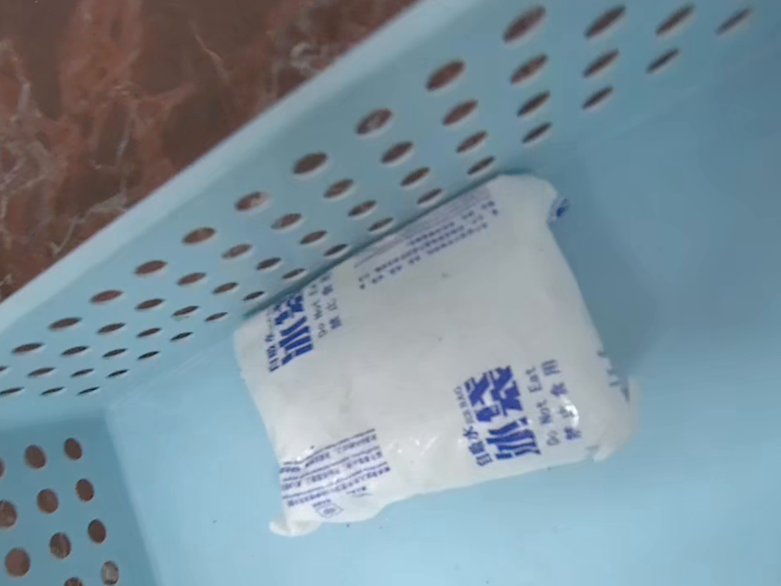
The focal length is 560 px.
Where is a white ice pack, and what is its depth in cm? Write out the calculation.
Location: (430, 373)
Edges: (251, 395), (585, 308)
Size in pixels = sqrt((585 - 251)**2 + (395 - 308)**2) = 345 px
Physical size ~ 9.6 cm
Distance = focal length * physical size / size in pixels = 560 * 9.6 / 345 = 15.6 cm
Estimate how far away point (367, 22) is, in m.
0.185
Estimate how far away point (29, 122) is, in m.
0.245
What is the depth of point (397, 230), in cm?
16.6
